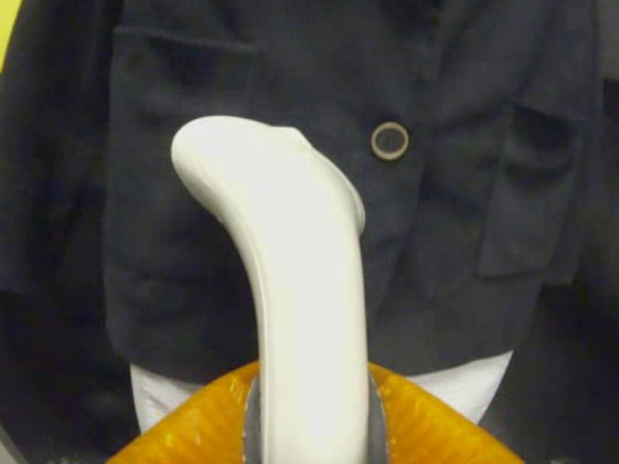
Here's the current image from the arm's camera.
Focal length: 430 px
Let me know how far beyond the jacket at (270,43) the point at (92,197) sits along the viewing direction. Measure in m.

approximately 0.070 m

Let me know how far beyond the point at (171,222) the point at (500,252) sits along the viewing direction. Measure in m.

approximately 0.046 m

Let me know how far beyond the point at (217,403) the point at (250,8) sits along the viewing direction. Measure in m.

approximately 0.089 m

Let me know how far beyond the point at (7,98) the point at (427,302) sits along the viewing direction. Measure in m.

approximately 0.091 m

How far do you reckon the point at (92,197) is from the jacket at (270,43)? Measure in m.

approximately 0.180 m

